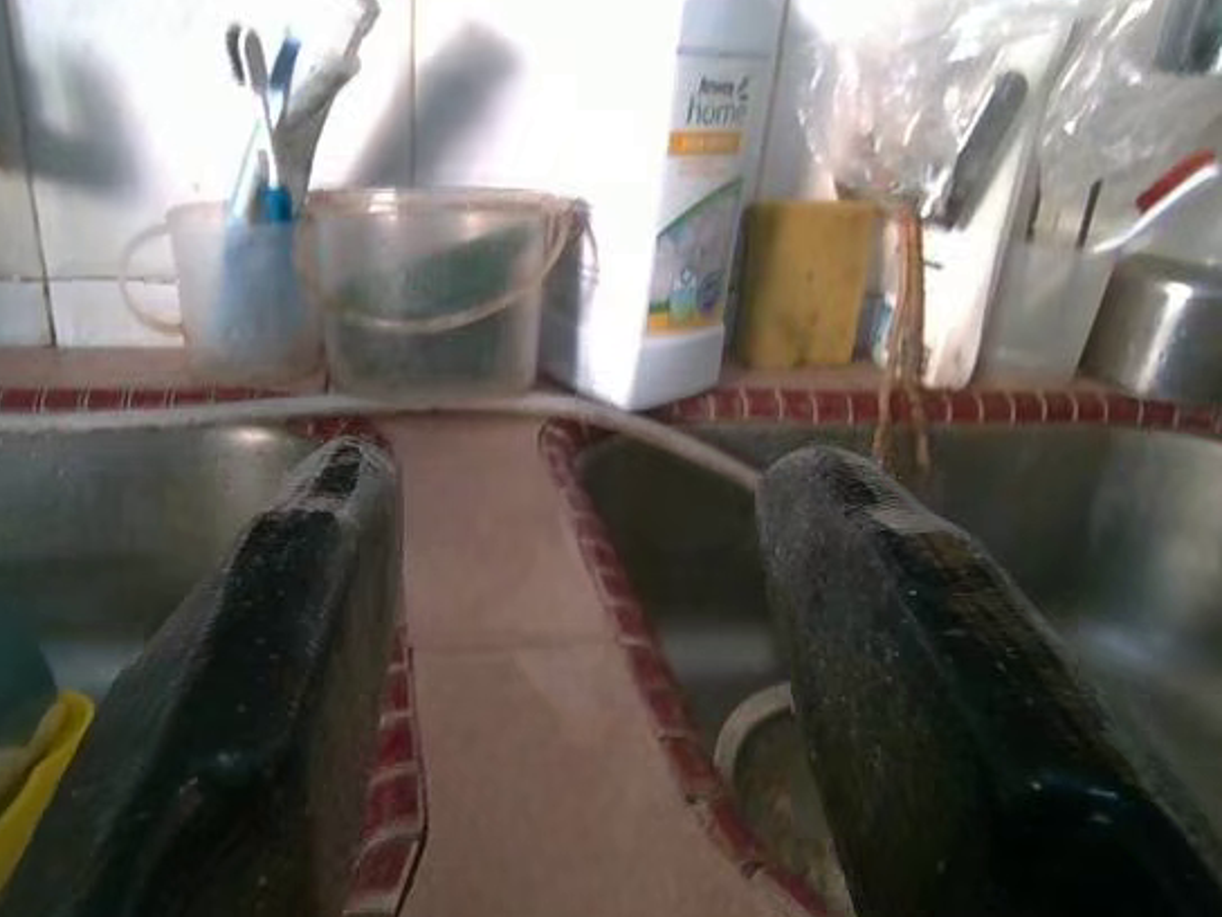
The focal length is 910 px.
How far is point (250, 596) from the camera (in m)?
0.067
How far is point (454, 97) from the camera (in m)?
0.457
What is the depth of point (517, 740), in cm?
22.6
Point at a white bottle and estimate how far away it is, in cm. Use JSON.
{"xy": [670, 122], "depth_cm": 37.2}
